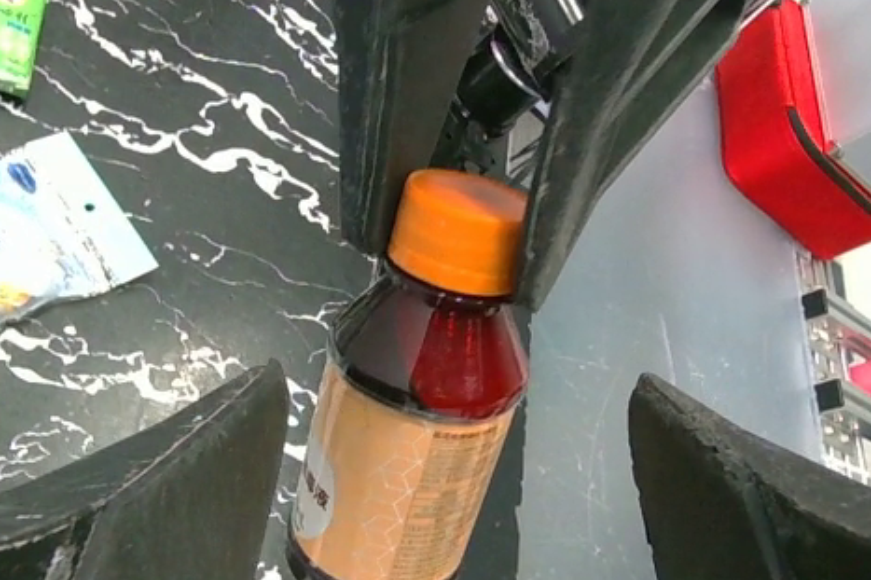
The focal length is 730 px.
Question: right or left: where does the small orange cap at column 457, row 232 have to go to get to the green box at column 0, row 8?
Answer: left

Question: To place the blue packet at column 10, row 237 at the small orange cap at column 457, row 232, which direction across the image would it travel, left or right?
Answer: right

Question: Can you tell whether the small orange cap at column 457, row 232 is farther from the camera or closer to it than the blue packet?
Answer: closer

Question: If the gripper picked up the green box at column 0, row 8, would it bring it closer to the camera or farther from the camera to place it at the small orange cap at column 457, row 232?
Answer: closer

